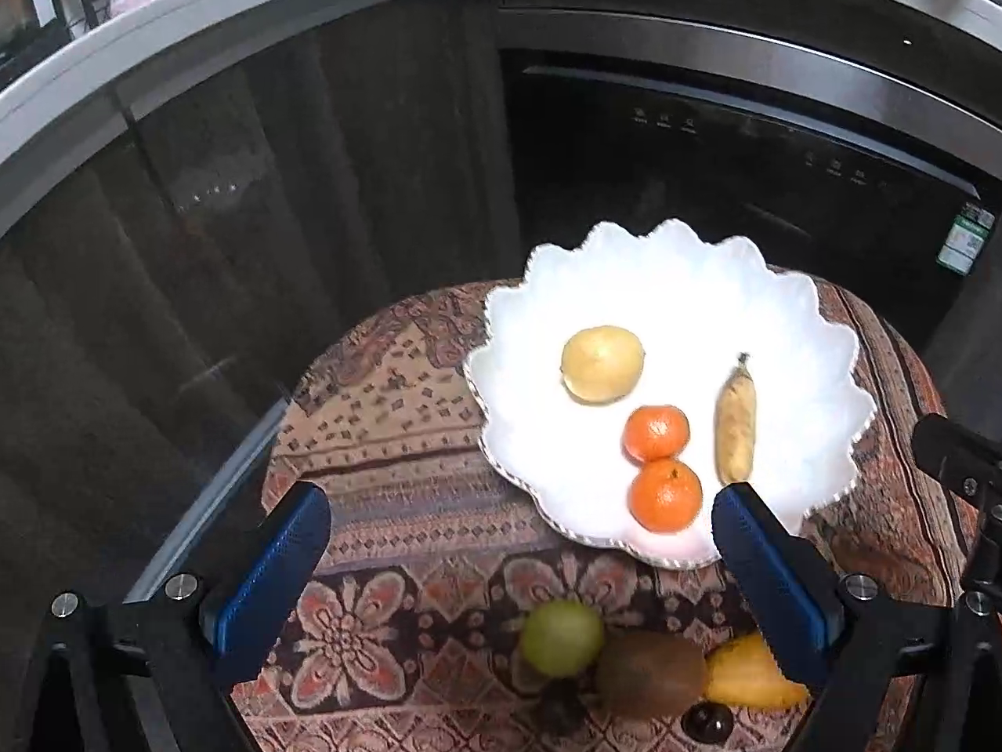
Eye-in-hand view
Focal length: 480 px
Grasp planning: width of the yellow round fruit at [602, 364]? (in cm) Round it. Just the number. 6
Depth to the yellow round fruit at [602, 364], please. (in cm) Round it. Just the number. 33
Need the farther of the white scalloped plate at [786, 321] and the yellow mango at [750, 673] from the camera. white scalloped plate
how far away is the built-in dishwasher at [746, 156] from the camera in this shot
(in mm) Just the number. 438
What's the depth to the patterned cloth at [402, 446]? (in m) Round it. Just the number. 0.35
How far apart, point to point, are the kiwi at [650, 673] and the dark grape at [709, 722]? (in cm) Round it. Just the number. 6
